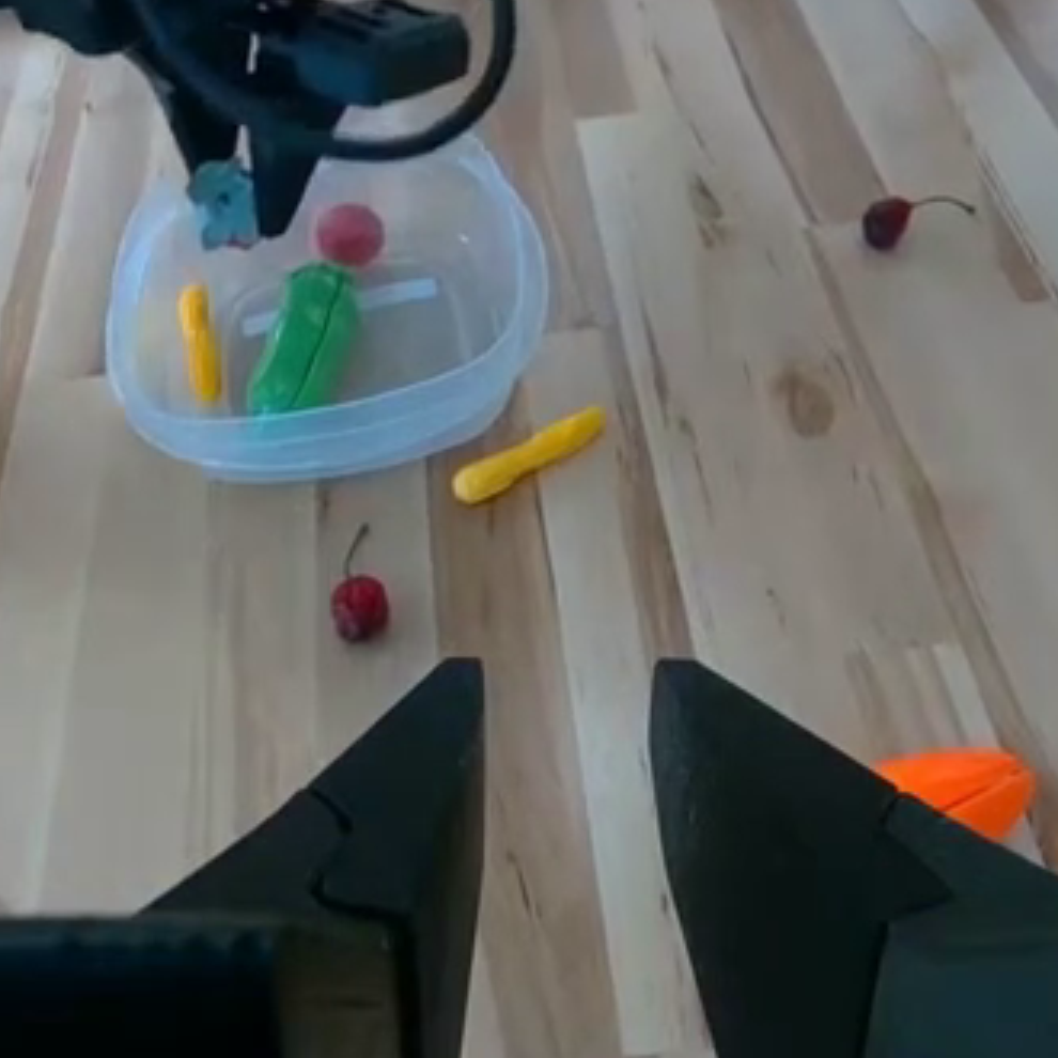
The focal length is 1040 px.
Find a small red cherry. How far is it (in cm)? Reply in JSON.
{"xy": [360, 604], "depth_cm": 36.6}
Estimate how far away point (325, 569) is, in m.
0.393
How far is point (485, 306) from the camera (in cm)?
46.1
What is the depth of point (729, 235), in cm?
46.9
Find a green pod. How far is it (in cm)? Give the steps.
Position in the image: (302, 363)
Edge pixels: (275, 332), (347, 359)
Size in the image = √((347 - 275)² + (359 - 332)²) = 77 px
True size ≈ 3.2 cm
Distance = focal length · true size / size in the image = 1040 · 3.2 / 77 = 43.2 cm
